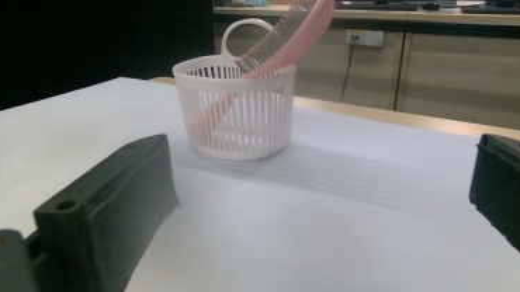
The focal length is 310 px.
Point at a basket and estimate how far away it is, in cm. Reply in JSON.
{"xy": [236, 110], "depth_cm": 30.2}
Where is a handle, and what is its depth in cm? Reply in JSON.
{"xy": [250, 21], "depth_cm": 35.0}
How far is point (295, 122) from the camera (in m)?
0.43
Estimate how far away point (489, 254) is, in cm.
21.1
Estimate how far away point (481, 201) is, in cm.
8.4
